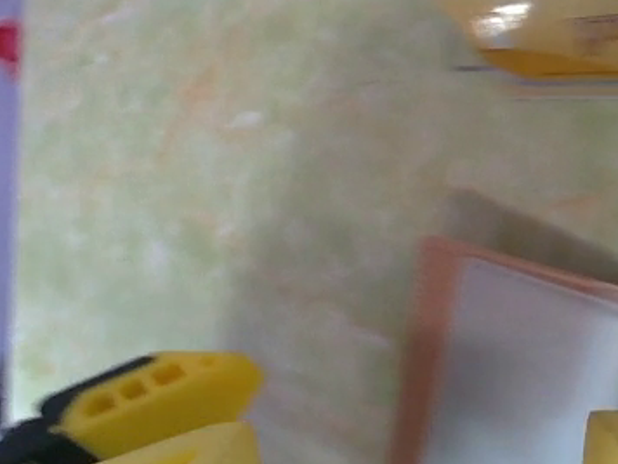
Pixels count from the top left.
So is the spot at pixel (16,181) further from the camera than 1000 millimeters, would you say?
Nope
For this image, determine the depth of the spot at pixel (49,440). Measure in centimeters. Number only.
22.6
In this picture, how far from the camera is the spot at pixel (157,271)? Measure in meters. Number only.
0.397
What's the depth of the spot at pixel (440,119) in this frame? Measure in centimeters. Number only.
23.6
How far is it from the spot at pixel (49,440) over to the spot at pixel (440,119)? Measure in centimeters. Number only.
16.4
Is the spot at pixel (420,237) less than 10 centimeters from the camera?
Nope
